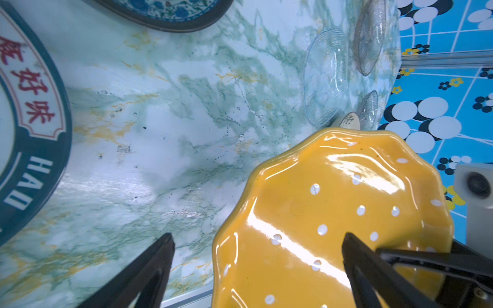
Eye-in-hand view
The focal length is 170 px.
Question: Someone sees this photo directly on a screen. Which half, left or right, should they look at to find the part of the yellow white-dotted plate located at [351, 181]?
Answer: Right.

Question: If the yellow white-dotted plate located at [351, 181] is the target, which direction of camera turn would correct the aim, right or left?
Answer: Right.

